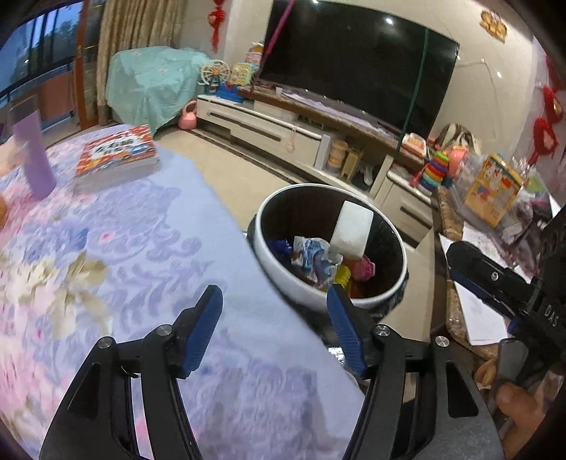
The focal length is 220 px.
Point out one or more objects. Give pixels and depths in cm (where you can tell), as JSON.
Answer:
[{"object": "desk", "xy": [149, 248], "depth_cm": 21.6}, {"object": "purple cup", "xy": [34, 156]}, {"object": "colourful book", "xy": [117, 152], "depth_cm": 30.6}, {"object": "trash bin", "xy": [283, 283], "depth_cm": 20.7}, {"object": "crumpled wrapper", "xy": [313, 258], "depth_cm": 26.0}, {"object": "foam block", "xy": [352, 230], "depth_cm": 28.5}]

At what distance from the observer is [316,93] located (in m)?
1.139

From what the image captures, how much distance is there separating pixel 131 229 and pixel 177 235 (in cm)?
6.7

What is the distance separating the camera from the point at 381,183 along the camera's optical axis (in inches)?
41.18

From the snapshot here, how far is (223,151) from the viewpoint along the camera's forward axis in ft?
4.814

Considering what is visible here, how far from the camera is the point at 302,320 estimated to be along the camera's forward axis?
0.197 m

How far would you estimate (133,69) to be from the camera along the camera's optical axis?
1175 mm

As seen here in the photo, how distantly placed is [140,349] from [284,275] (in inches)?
5.97

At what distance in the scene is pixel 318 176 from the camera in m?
1.216

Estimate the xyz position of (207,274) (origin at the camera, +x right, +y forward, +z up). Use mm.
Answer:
(-65, 208, -41)

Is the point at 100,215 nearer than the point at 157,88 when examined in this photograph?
Yes

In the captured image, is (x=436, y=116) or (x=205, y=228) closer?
(x=205, y=228)

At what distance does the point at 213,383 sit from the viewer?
142mm

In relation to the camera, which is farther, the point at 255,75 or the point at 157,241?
the point at 255,75

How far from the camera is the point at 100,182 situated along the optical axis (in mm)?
271

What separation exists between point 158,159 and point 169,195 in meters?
0.098

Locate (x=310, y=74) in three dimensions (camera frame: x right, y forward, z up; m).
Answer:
(0.235, 1.085, 0.984)

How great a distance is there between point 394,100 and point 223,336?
127.4 cm
